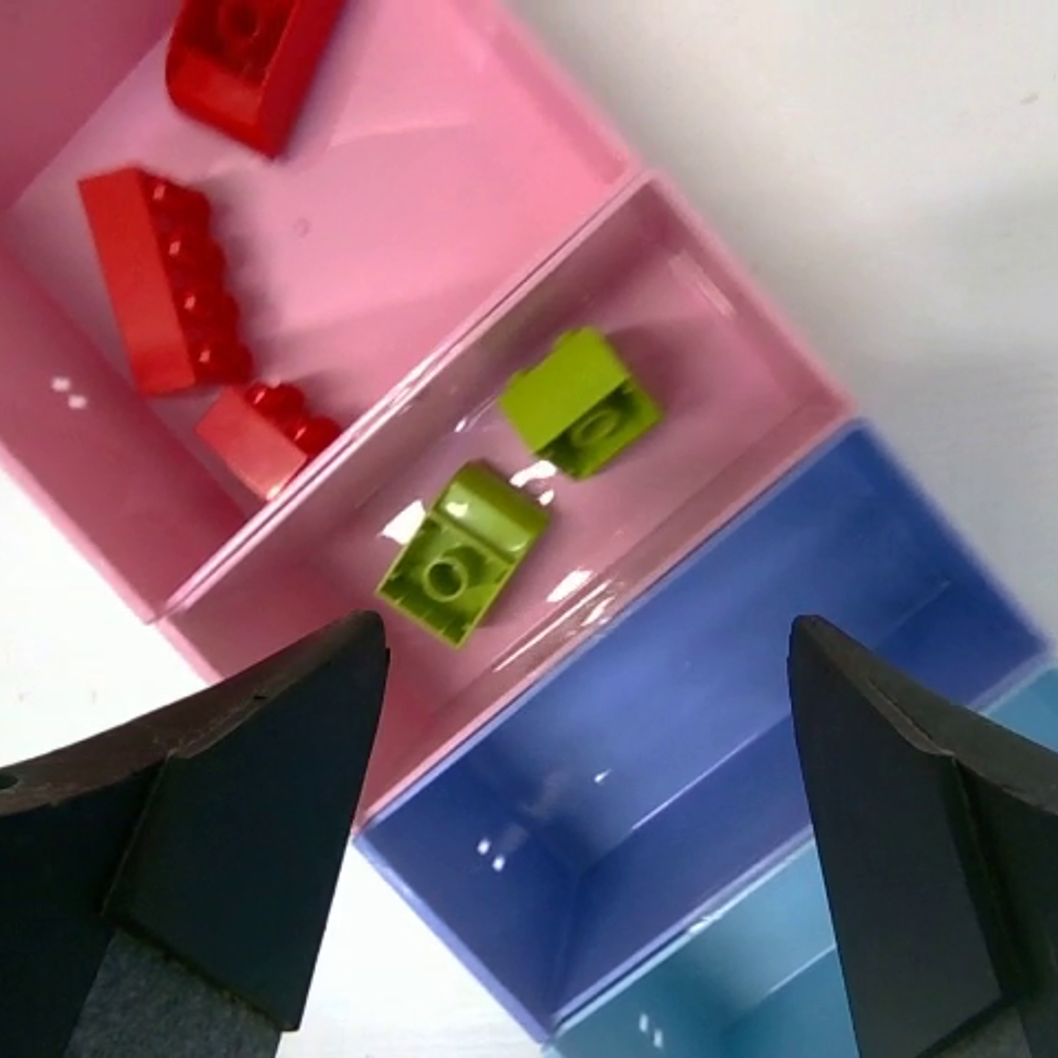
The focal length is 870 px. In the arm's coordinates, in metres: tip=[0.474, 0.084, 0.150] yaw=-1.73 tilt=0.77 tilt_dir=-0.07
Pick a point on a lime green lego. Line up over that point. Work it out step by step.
Lime green lego: at (576, 408)
Where the gripper would land: (627, 557)
Error right in the image ~ -0.012 m
Error up in the image ~ 0.041 m
Image right, in the arm's axes = (cos(yaw), sin(yaw)) = (cos(-1.73), sin(-1.73)) = (-0.159, -0.987)
Image up, in the arm's axes = (-sin(yaw), cos(yaw)) = (0.987, -0.159)
Move = error right * image right + error up * image up = -0.012 * (-0.159, -0.987) + 0.041 * (0.987, -0.159) = (0.042, 0.005) m
Target = tip + move = (0.474, 0.084) + (0.042, 0.005) = (0.516, 0.089) m
Distance to move = sqrt(0.042**2 + 0.005**2) = 0.042 m
Lined up before moving (within 0.02 m)? 0.042 >= 0.02, so no
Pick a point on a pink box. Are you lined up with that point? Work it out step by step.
Pink box: at (452, 214)
Where the gripper would land: (627, 557)
Error right in the image ~ -0.058 m
Error up in the image ~ 0.102 m
Image right, in the arm's axes = (cos(yaw), sin(yaw)) = (cos(-1.73), sin(-1.73)) = (-0.159, -0.987)
Image up, in the arm's axes = (-sin(yaw), cos(yaw)) = (0.987, -0.159)
Move = error right * image right + error up * image up = -0.058 * (-0.159, -0.987) + 0.102 * (0.987, -0.159) = (0.110, 0.041) m
Target = tip + move = (0.474, 0.084) + (0.110, 0.041) = (0.584, 0.125) m
Distance to move = sqrt(0.110**2 + 0.041**2) = 0.117 m
Lined up (within 0.02 m)? 0.117 >= 0.02, so no
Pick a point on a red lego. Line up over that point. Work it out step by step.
Red lego: at (159, 254)
Where the gripper would land: (627, 557)
Error right in the image ~ -0.133 m
Error up in the image ~ 0.085 m
Image right, in the arm's axes = (cos(yaw), sin(yaw)) = (cos(-1.73), sin(-1.73)) = (-0.159, -0.987)
Image up, in the arm's axes = (-sin(yaw), cos(yaw)) = (0.987, -0.159)
Move = error right * image right + error up * image up = -0.133 * (-0.159, -0.987) + 0.085 * (0.987, -0.159) = (0.105, 0.118) m
Target = tip + move = (0.474, 0.084) + (0.105, 0.118) = (0.579, 0.202) m
Distance to move = sqrt(0.105**2 + 0.118**2) = 0.158 m
Lined up before moving (within 0.02 m)? 0.158 >= 0.02, so no
